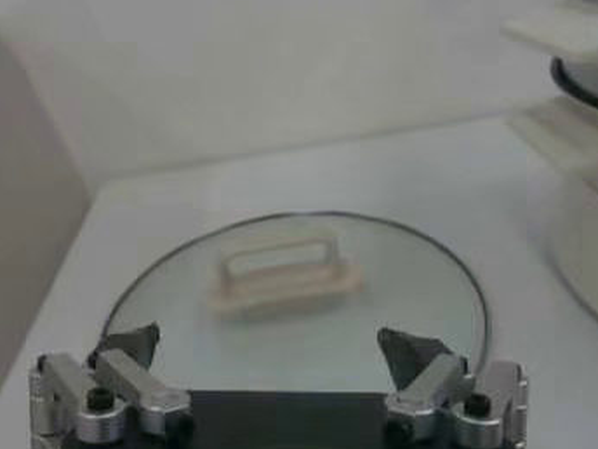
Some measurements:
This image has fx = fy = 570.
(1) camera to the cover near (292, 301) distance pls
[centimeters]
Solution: The cover near (292, 301) sits about 44.0 centimeters away.
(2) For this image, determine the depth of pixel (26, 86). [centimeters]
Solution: 62.0 centimeters.
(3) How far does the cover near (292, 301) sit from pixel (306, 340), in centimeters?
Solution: approx 4.3 centimeters
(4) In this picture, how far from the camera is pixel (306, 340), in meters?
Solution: Estimated at 0.405 meters.
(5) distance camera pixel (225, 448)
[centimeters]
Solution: Its depth is about 14.0 centimeters.
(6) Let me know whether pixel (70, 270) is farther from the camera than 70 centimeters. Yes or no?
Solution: no
